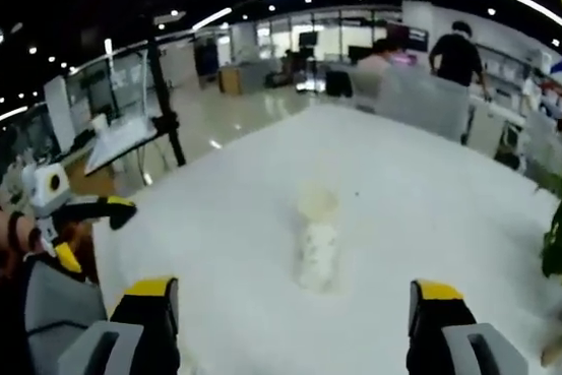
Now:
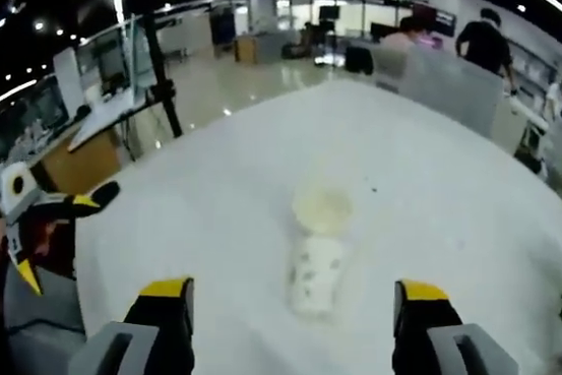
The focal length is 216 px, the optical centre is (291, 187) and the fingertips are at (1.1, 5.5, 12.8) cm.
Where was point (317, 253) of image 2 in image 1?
[317, 235]
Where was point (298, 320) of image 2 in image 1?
[307, 293]
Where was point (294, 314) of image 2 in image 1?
[303, 289]
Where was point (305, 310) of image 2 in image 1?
[312, 280]
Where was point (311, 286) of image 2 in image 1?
[315, 260]
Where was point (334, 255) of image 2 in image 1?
[331, 236]
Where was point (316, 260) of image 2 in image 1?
[317, 240]
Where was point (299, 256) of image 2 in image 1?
[304, 239]
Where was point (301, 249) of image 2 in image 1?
[305, 234]
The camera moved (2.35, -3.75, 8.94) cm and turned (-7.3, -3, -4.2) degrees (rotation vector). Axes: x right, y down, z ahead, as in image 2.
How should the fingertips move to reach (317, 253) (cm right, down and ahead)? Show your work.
In image 1: (317, 235)
Lens distortion: small
Without the rotation = (317, 235) rotated by (7.3, 3, 4.2) degrees = (325, 209)
Parallax in y = 209 - 253 = -44 px
Pixels from centre = 209 - 187 = 22 px
Depth = (focal length * move down - pixels from centre * move ahead) / parallax = (216 * (-3.75) - 22 * 8.94) / (-44) = (-810 - 196.68) / (-44) = -1006.68 / (-44) = 22.9 cm
Right of the camera: about 2.9 cm
Down from the camera: about 7.3 cm
From the fingertips = (right, down, depth) - fingertips = (2.9, 7.3, 22.9) - (1.1, 5.5, 12.8) = (1.8, 1.8, 10.1) cm
Between the fingers? no
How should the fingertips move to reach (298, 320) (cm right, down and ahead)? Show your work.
In image 1: (307, 293)
Lens distortion: too large to triangulate
Depth by eye: about 22.7 cm
Right of the camera: about 0.8 cm
Down from the camera: about 16.2 cm
From the fingertips = (right, down, depth) - fingertips = (0.8, 16.2, 22.7) - (1.1, 5.5, 12.8) = (-0.3, 10.7, 9.9) cm
Between the fingers? no
